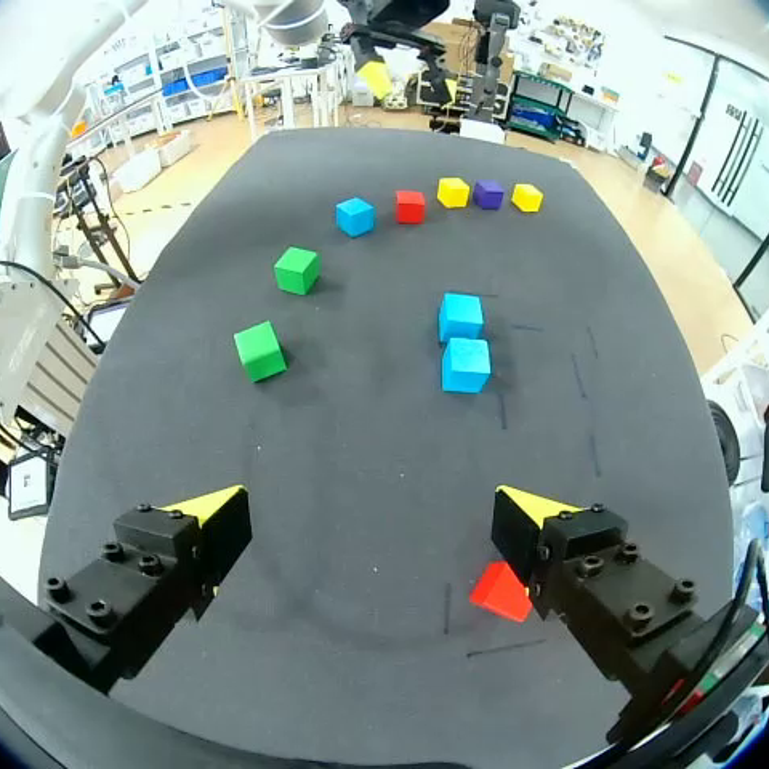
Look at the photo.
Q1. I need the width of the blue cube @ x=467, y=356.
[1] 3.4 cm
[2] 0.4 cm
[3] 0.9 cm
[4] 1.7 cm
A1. [1] 3.4 cm

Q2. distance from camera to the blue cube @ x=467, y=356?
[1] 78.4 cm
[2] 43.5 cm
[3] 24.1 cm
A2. [3] 24.1 cm

